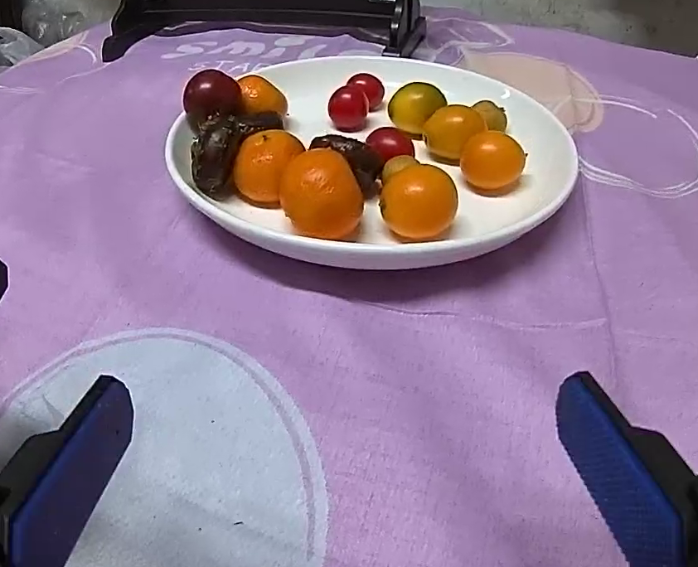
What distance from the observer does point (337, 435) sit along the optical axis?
0.189 meters

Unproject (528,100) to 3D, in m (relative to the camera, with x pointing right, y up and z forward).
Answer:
(0.131, 0.130, 0.336)

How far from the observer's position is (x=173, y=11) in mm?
528

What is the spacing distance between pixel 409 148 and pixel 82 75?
38.4 centimetres

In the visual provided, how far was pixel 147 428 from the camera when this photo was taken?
0.622ft

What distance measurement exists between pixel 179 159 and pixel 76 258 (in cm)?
8.3

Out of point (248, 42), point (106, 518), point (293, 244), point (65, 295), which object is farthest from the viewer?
point (248, 42)

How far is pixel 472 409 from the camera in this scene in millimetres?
196

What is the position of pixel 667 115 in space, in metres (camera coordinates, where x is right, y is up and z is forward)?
(0.281, 0.140, 0.366)

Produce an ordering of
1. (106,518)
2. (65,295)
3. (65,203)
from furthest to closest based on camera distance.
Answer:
(65,203), (65,295), (106,518)

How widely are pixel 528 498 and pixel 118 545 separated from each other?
0.482 feet

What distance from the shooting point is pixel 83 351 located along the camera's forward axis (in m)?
0.215

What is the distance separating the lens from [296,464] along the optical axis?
181mm

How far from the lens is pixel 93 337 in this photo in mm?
221

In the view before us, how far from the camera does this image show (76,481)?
3.18 inches

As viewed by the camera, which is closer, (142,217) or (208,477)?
(208,477)

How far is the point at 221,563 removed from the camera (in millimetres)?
152

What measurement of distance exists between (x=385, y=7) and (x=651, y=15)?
0.774 m

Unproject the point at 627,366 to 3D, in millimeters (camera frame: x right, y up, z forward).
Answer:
(124, -40, 203)

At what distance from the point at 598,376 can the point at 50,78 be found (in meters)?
0.561

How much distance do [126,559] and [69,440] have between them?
3.91 inches

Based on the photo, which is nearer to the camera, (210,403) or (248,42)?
(210,403)

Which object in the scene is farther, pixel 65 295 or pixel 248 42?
pixel 248 42
